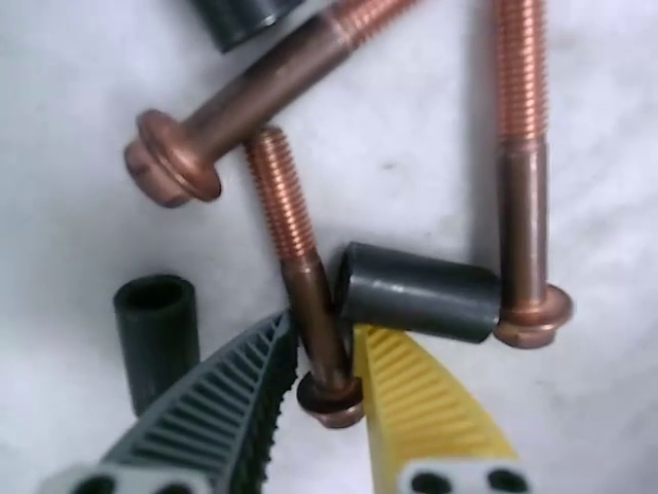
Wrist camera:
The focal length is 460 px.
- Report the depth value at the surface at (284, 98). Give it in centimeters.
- 8.5 cm.
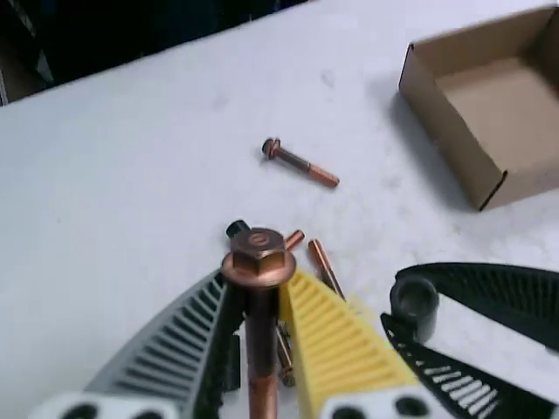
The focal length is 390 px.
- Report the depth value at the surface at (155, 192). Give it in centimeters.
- 35.2 cm.
